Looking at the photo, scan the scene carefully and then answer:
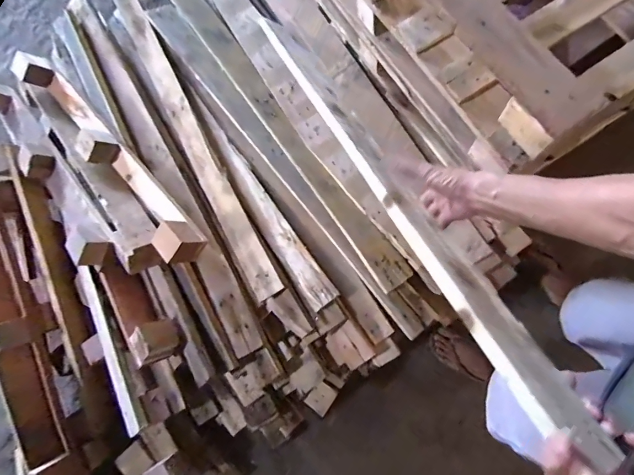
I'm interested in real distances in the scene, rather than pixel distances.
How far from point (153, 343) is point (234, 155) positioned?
512 mm

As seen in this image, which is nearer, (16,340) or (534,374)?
(534,374)

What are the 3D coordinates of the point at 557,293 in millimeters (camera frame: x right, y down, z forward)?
(709, 166, 1077)

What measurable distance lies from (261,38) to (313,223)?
1.877 feet

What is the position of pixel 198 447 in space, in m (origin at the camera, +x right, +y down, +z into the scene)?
(-0.352, 0.634, 1.213)

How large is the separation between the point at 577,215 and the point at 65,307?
52.22 inches

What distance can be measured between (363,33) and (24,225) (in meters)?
1.130

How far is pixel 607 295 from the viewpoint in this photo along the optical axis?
0.638m

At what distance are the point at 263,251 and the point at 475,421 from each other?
945 mm

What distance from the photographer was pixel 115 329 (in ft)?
3.572

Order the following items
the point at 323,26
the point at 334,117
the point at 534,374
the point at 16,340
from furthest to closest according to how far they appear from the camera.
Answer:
the point at 16,340, the point at 323,26, the point at 334,117, the point at 534,374

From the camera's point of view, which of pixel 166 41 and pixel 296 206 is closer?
pixel 296 206

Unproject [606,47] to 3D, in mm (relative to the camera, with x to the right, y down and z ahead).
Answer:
(771, -506, 931)

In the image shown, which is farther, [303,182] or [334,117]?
[303,182]

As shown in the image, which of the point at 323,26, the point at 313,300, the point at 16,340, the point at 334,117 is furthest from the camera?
the point at 16,340

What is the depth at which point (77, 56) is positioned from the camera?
1207 millimetres

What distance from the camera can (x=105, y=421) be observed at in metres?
1.243

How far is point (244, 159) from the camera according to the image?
1040 mm

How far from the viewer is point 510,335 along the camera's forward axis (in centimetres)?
43.4

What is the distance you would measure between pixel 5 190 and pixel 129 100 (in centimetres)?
46.5

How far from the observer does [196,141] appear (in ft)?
3.392

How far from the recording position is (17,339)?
44.56 inches

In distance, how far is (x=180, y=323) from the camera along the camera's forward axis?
100.6 cm
